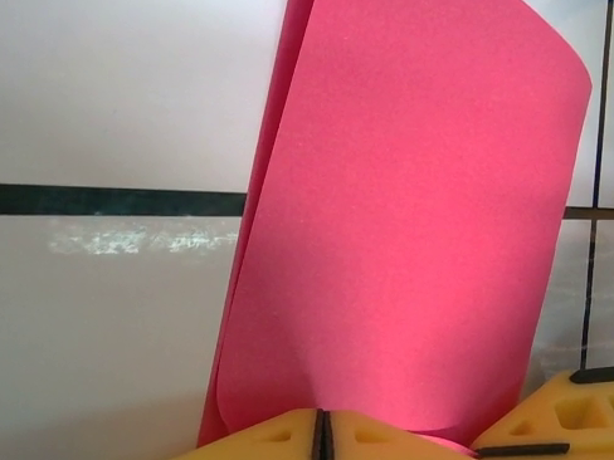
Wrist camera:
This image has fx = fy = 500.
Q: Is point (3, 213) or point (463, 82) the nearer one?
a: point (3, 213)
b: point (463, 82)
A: a
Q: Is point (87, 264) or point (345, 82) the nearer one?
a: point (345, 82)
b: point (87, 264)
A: b
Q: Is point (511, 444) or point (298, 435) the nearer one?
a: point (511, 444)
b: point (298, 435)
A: b
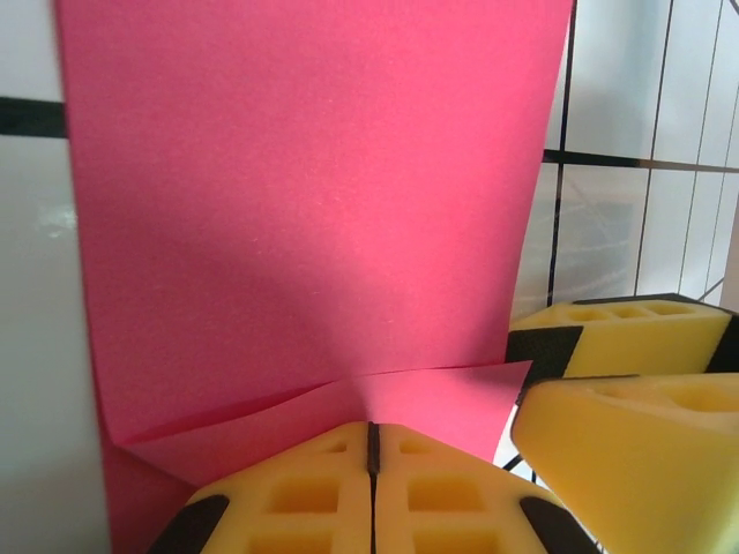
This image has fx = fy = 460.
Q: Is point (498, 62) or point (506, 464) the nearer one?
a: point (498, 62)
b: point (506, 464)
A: a
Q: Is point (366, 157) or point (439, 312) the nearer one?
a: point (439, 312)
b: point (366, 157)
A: b
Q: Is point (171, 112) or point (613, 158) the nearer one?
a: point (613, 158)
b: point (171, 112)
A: b
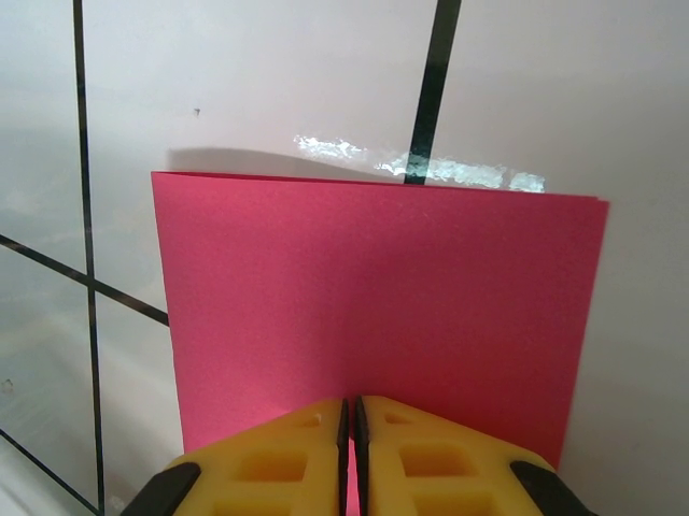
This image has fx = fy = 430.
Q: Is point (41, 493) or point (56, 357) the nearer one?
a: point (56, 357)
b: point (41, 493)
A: a
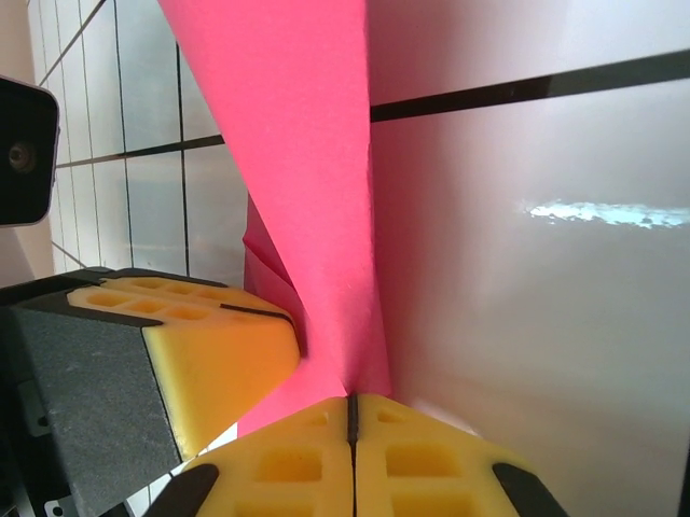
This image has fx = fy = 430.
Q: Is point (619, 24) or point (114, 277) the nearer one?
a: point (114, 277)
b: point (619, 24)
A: b
